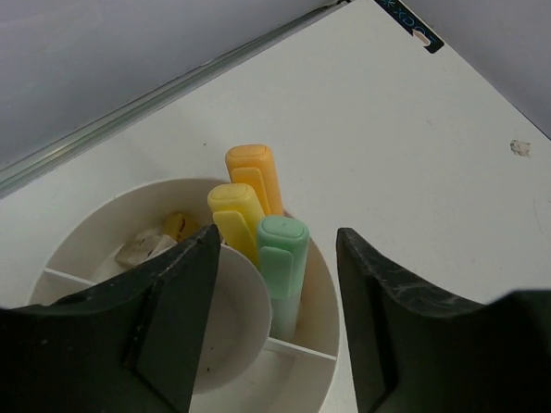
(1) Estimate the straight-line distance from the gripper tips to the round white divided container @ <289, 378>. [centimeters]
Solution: Around 14.3 centimeters, I'd say.
